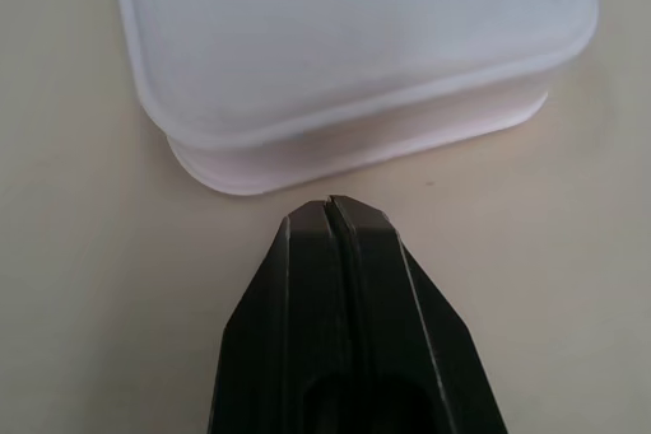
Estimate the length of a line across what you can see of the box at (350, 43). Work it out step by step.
Actual span ~ 9.3 cm
Edges: (128, 43), (587, 43)
Apparent span = 587 - 128 = 459 px
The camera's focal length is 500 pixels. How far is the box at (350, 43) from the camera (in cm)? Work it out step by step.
Distance from the camera = focal length * actual span / apparent span = 500 * 9.3 / 459 = 10.1 cm
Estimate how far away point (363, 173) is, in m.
0.111
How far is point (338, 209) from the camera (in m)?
0.079
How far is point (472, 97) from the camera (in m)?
0.098
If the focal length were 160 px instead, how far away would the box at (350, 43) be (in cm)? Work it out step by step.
Distance from the camera = focal length * actual span / apparent span = 160 * 9.3 / 459 = 3.2 cm
